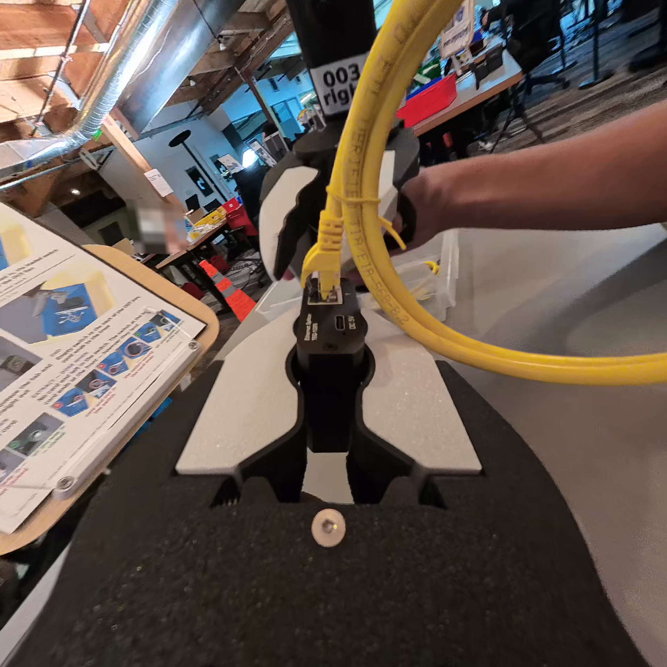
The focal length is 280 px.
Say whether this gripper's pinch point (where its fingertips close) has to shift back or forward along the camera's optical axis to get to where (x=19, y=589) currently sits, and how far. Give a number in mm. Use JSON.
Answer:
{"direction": "forward", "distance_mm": 1348}

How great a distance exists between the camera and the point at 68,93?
4122 millimetres

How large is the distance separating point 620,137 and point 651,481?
264mm

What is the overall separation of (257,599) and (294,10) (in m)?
0.241

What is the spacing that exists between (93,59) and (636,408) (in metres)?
6.377

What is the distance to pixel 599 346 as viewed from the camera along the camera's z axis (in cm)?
25.1

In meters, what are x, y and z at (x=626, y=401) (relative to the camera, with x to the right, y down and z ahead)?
(0.222, 0.052, 0.212)

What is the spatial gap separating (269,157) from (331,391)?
2097 mm

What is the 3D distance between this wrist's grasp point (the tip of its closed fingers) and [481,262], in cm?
36.9

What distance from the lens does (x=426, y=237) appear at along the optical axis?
0.274m

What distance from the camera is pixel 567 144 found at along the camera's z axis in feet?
0.795

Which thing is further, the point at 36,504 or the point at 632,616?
the point at 36,504

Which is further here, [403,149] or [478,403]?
[403,149]

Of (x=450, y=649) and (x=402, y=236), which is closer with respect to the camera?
(x=450, y=649)

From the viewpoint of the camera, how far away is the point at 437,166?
0.829 feet

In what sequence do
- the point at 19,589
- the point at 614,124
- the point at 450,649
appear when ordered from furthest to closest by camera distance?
1. the point at 19,589
2. the point at 614,124
3. the point at 450,649

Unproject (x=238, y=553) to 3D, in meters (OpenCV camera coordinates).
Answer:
(-0.015, 0.036, 0.046)

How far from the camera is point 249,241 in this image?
2.774 metres

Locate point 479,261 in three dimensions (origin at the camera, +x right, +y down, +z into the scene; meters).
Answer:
(0.222, -0.110, 0.426)

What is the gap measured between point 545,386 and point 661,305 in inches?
4.97

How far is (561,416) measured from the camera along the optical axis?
226 mm

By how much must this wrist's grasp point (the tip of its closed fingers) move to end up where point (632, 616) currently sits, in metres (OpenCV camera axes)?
(0.157, 0.157, 0.002)

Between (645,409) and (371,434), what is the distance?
25.6 cm

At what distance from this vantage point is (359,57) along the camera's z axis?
168 mm

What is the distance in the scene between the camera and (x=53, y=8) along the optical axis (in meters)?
3.218

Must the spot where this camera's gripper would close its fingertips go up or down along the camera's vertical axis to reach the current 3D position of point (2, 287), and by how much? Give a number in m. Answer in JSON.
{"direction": "up", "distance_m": 0.047}

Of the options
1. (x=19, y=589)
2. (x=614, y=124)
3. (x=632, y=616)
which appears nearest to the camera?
(x=632, y=616)
